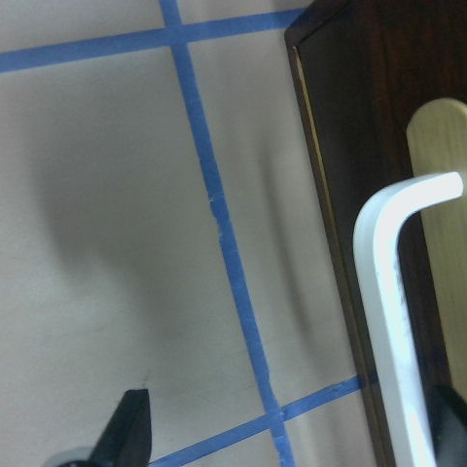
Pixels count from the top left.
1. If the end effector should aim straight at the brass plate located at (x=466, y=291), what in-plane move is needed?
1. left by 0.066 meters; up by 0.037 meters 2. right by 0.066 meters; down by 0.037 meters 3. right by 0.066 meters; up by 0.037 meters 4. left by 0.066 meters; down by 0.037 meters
3.
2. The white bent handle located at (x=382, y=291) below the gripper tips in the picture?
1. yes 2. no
2.
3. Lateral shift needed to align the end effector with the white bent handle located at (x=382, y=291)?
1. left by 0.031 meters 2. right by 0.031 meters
2.
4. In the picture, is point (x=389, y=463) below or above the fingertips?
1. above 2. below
2.
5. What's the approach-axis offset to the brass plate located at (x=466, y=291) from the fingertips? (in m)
0.007 meters
